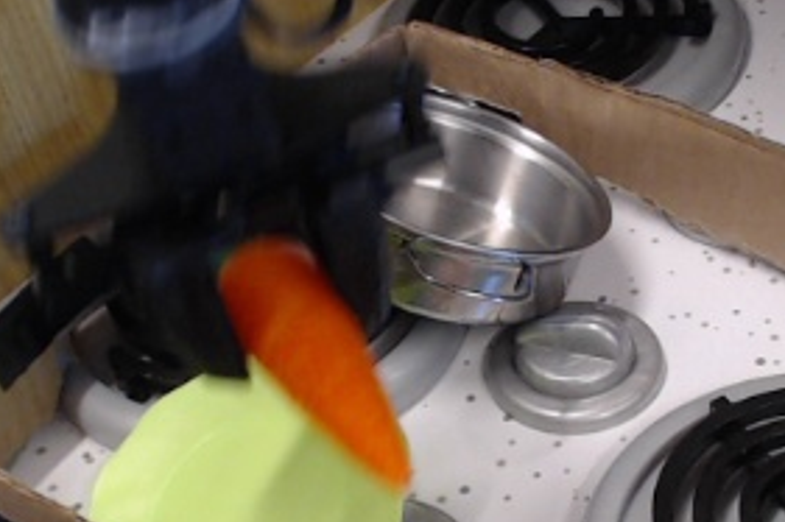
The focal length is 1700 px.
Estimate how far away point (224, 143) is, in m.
0.371
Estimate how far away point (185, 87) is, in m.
0.356
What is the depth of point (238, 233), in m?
0.401
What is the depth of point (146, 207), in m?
0.377
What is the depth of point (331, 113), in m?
0.388
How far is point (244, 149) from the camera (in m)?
0.375
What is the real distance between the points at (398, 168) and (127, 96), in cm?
7.4
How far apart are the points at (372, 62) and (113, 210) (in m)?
0.069
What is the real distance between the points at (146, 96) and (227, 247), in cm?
5.6
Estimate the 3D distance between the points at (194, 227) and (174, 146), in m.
0.033
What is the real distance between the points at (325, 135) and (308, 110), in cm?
1.0
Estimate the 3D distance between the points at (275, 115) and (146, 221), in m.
0.041
